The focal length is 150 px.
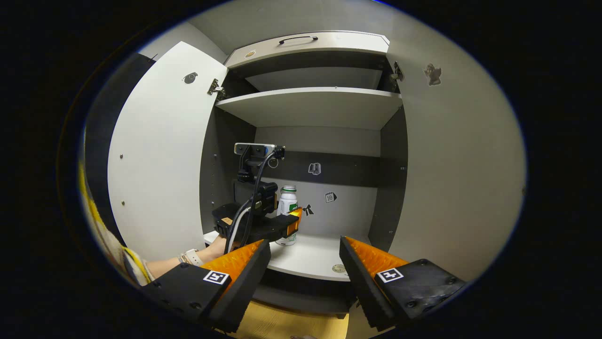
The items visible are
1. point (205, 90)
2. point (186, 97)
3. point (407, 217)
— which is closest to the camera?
point (407, 217)

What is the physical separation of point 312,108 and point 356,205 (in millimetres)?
372

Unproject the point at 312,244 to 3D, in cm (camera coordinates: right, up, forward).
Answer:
(3.1, -24.9, 41.7)

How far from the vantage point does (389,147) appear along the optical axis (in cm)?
36.8

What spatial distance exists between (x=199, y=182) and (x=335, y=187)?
0.42m

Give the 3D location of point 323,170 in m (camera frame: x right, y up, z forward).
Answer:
(0.075, 0.012, 0.510)

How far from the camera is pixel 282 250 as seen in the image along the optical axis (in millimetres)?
365

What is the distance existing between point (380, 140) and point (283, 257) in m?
0.51

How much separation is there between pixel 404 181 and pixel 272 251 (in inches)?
14.85

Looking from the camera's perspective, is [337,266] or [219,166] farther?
[219,166]

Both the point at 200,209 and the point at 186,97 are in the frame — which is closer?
the point at 186,97

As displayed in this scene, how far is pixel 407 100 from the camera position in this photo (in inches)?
7.61

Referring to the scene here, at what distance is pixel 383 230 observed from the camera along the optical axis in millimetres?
322

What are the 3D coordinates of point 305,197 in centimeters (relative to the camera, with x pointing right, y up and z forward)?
(1.4, -9.8, 52.2)

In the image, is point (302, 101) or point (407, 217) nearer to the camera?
point (407, 217)

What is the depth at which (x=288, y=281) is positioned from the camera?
0.41 metres

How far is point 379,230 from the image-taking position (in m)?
0.36

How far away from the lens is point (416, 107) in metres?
0.17

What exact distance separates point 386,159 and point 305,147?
0.28 m

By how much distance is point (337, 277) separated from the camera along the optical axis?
0.25 m

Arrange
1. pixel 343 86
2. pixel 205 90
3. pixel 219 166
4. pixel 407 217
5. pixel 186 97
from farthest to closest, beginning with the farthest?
pixel 343 86, pixel 219 166, pixel 205 90, pixel 186 97, pixel 407 217

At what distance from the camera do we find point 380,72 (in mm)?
319

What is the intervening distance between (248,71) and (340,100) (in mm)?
332
